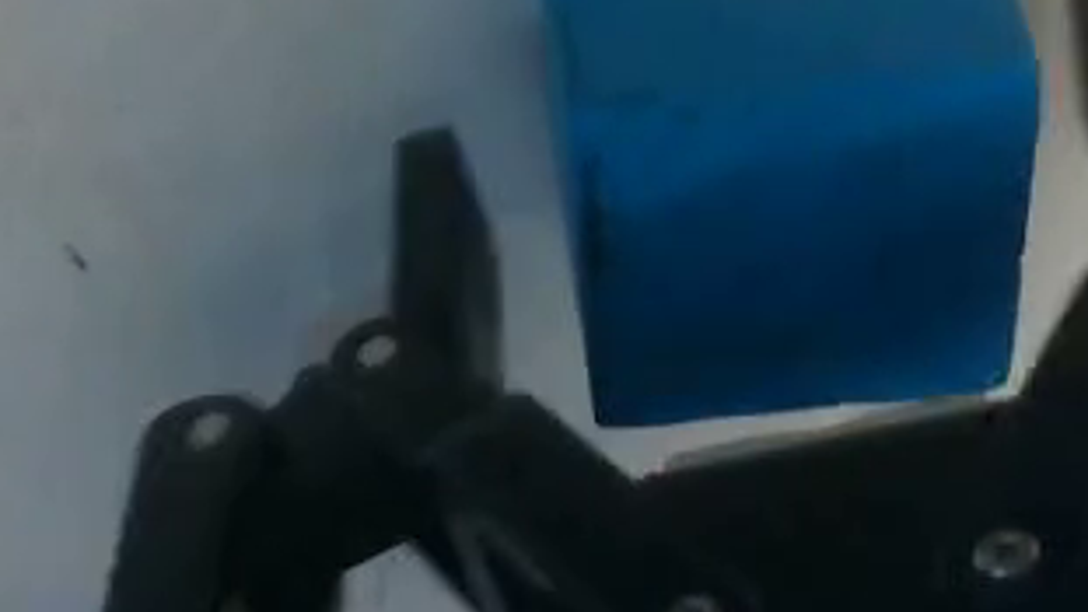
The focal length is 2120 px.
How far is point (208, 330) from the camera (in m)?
0.304
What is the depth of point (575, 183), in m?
0.222
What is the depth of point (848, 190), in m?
0.221
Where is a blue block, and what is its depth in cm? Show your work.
Location: (799, 89)
Edge pixels: (557, 136), (1037, 88)
Apparent size = sqrt((1037 - 557)^2 + (136 - 88)^2) = 482 px
True size: about 4.8 cm
Depth = focal length * true size / apparent size = 2120 * 4.8 / 482 = 21.1 cm
